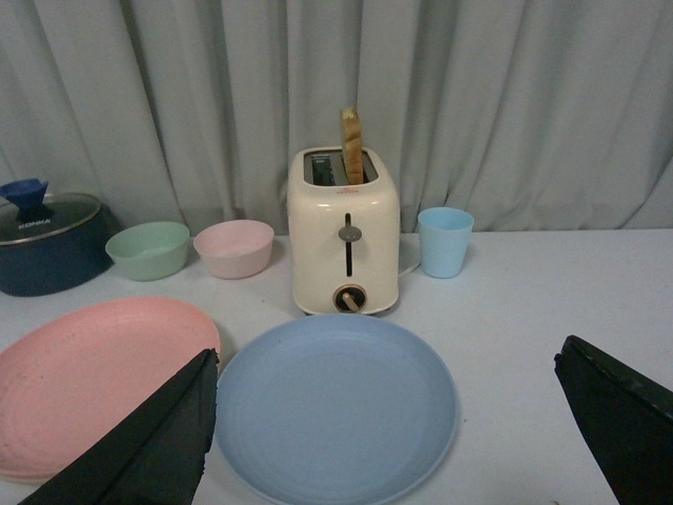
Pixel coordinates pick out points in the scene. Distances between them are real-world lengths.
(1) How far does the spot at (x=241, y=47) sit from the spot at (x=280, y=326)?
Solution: 36.5 cm.
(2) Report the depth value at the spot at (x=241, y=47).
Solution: 54.5 cm.
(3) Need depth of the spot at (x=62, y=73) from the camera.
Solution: 56.0 cm.
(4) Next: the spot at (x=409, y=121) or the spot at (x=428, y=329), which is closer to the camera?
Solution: The spot at (x=428, y=329).
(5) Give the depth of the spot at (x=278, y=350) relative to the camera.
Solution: 47.0 cm.
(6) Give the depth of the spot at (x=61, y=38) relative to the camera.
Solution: 53.6 cm.
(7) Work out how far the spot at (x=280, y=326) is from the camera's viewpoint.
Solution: 48.2 cm.
